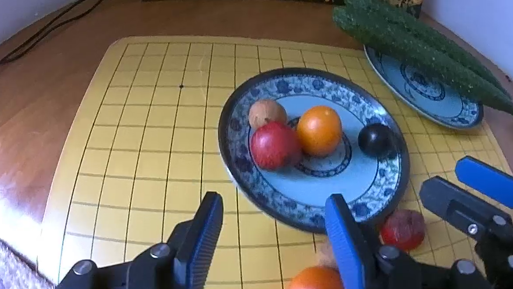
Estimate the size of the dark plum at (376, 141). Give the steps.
Physical size ~ 2.8 cm
Opposite edges: (375, 122), (378, 159)
Size in the image = sqrt((378 - 375)**2 + (159 - 122)**2) = 37 px
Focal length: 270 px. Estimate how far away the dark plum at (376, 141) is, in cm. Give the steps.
Depth = focal length * physical size / size in the image = 270 * 2.8 / 37 = 20.4 cm
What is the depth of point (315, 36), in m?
0.32
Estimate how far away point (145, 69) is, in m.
0.23
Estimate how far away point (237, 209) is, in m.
0.17
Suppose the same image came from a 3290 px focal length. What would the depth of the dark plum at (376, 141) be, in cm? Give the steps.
Depth = focal length * physical size / size in the image = 3290 * 2.8 / 37 = 249.0 cm
